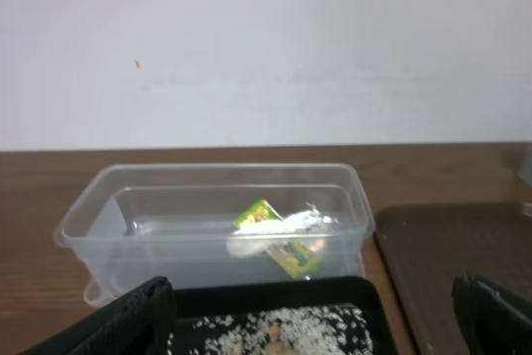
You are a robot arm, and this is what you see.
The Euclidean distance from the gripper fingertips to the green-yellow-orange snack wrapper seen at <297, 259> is 250 millimetres.
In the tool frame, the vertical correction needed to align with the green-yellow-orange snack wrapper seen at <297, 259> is 155 millimetres down.
